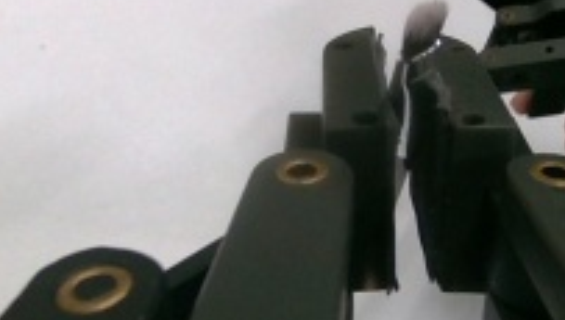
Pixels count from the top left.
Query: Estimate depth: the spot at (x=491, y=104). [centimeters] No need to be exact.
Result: It's 9 centimeters away.
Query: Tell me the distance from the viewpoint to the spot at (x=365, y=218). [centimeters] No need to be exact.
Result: The camera is 9 centimeters from the spot at (x=365, y=218).
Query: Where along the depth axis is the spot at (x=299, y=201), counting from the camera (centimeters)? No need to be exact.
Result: The depth is 8 centimeters.
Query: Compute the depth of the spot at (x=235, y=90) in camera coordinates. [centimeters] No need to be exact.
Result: It's 33 centimeters away.
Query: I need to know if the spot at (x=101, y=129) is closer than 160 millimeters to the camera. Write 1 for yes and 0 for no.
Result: 0
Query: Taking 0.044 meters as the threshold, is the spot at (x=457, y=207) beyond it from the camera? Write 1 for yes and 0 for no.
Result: 1
